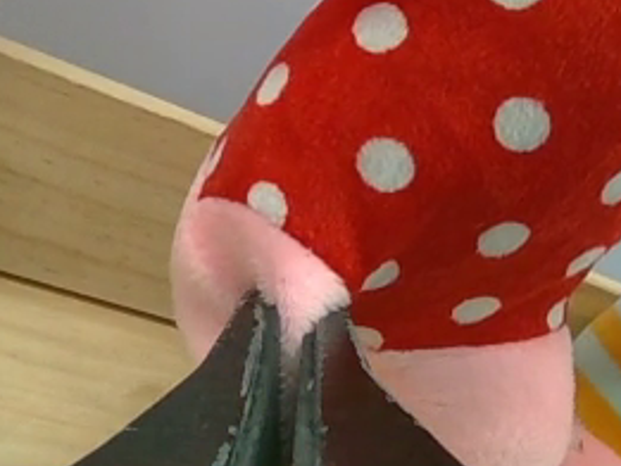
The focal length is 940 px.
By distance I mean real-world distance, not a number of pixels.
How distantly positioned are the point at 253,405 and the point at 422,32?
6.2cm

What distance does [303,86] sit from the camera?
14.0 cm

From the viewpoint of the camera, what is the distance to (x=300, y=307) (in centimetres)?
13.2

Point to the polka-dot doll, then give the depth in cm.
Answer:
(486, 98), 13.0 cm

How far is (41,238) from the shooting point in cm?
22.5

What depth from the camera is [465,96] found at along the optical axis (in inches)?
5.12

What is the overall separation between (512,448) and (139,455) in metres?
0.10

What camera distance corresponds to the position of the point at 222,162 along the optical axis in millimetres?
149

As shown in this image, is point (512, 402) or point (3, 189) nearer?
point (512, 402)

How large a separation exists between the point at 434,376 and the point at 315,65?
0.06m

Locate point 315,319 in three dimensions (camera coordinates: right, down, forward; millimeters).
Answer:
(1, 12, 128)

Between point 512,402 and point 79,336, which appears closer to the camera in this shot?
point 512,402

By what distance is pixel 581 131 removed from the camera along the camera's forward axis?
0.13 meters

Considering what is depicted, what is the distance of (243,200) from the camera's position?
14.2 centimetres

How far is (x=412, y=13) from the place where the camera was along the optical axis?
133mm

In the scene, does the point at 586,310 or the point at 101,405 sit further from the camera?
the point at 586,310

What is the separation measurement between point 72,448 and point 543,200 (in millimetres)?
112

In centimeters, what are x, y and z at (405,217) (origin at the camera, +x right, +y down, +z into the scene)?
(1.4, -0.2, 13.5)
